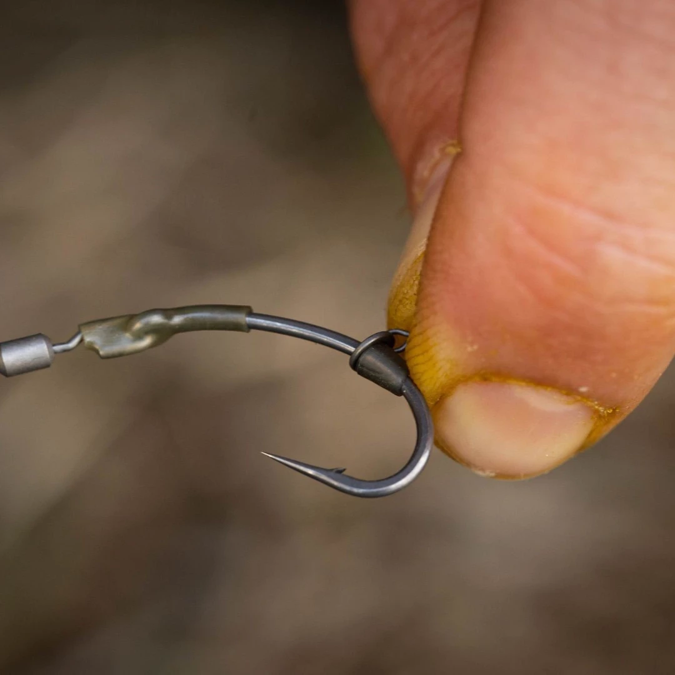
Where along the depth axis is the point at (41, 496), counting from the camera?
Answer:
0.113 m.
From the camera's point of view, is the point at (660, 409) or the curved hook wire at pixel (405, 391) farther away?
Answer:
The point at (660, 409).
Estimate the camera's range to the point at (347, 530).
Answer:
0.112 m.
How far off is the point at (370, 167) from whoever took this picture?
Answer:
0.126 m.
